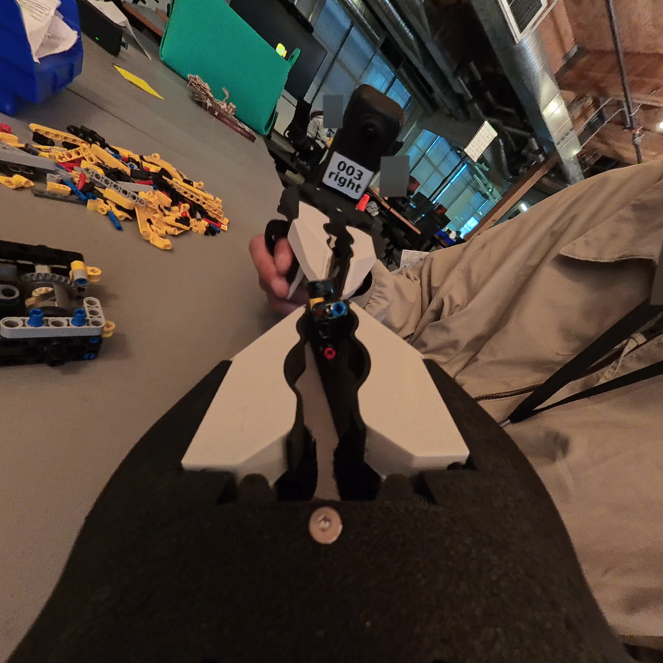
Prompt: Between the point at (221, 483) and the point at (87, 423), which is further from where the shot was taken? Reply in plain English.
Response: Farther: the point at (87, 423)

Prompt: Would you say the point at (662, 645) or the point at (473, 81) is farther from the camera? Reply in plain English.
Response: The point at (473, 81).

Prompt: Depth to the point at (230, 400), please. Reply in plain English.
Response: Its depth is about 79 mm.

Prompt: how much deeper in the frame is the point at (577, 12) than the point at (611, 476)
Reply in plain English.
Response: The point at (577, 12) is 2753 mm farther back.

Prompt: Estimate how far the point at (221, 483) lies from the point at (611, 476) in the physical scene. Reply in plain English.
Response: Looks like 288 mm.

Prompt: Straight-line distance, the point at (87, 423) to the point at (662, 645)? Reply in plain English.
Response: About 366 mm, straight-line.

